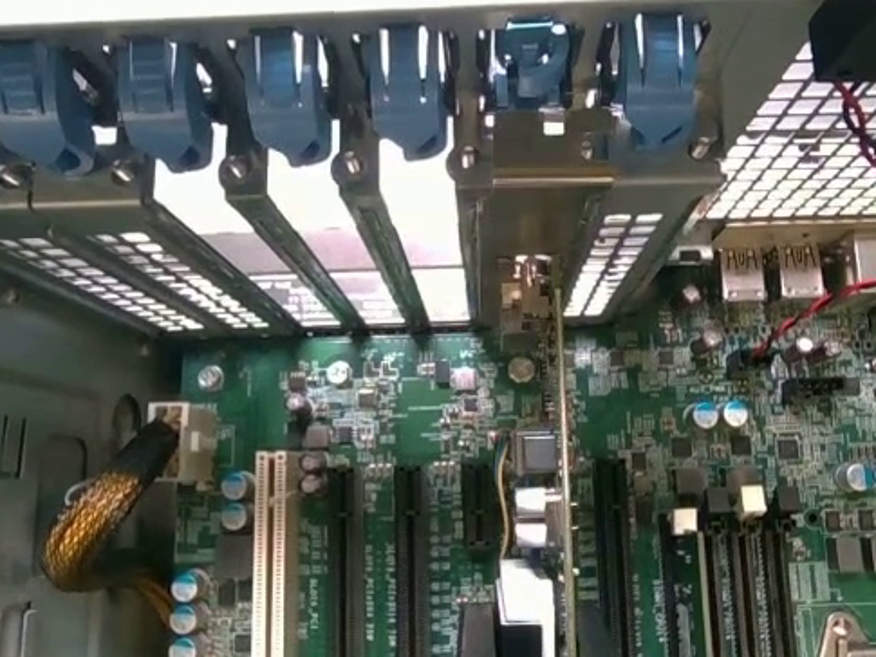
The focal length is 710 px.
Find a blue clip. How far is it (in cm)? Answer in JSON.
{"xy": [167, 123], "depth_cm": 11.5}
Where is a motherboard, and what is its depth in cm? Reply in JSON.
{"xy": [822, 517], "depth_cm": 21.8}
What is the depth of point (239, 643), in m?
0.212
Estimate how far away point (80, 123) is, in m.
0.119
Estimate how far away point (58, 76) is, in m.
0.113
